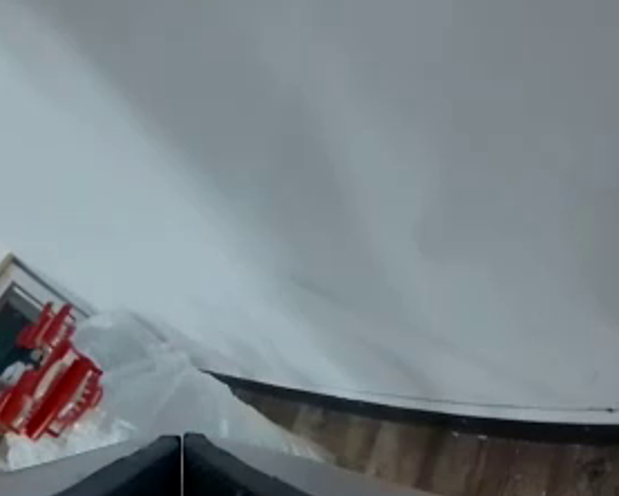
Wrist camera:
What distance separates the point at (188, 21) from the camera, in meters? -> It's roughly 0.190 meters from the lens.
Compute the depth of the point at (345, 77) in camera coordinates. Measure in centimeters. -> It's about 19.9 centimeters away.
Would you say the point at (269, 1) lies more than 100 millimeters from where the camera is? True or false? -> True
